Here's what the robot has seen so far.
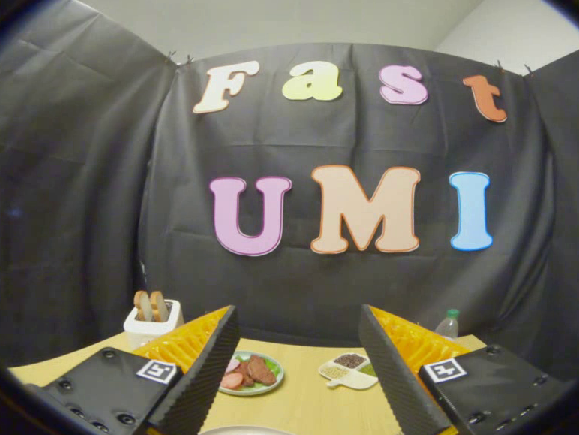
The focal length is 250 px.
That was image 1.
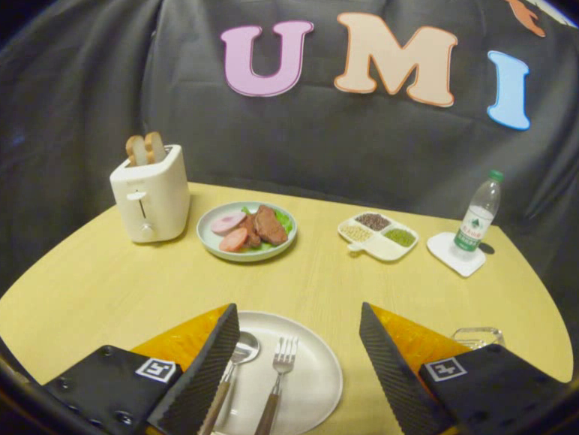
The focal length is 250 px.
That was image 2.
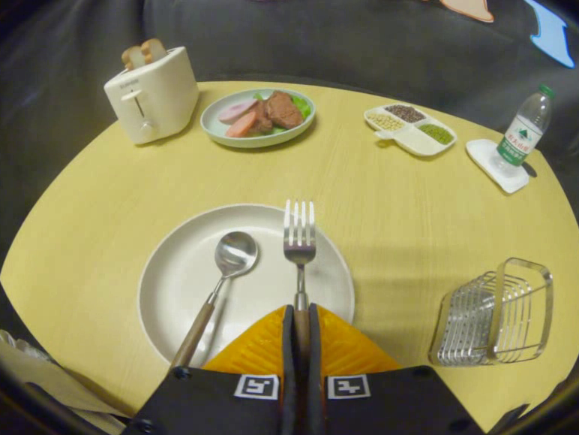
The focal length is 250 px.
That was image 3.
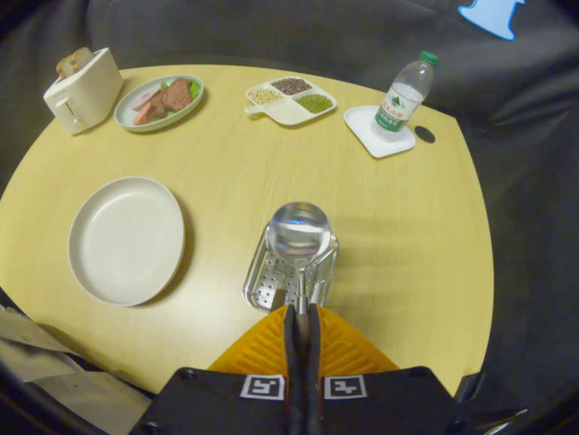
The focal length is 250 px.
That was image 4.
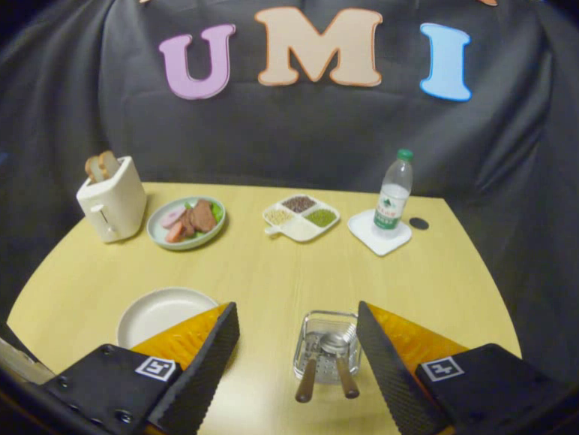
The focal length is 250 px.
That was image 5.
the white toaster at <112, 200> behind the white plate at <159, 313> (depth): 5 inches
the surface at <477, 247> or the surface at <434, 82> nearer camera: the surface at <434, 82>
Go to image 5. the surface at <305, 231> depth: 22 inches
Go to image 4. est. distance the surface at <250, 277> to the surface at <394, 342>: 9 inches
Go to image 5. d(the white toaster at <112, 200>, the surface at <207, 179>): 17 inches
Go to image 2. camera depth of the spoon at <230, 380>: 9 inches
